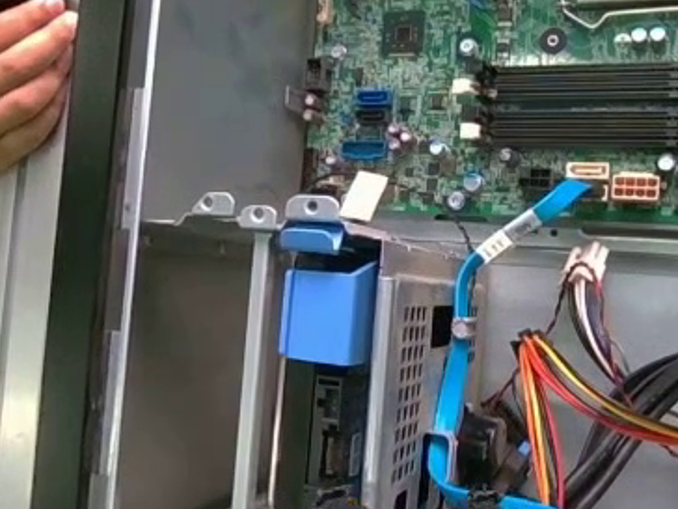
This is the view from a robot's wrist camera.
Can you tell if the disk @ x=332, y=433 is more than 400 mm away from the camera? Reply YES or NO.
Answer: NO
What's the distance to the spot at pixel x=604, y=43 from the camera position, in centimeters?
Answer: About 32.4 cm.
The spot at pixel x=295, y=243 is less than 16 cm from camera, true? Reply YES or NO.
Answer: NO
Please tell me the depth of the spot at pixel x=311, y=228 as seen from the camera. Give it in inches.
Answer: Approximately 8.6 in.
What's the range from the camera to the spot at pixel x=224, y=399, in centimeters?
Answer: About 33.1 cm.
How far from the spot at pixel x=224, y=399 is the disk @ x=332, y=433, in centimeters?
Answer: About 12.4 cm, straight-line.
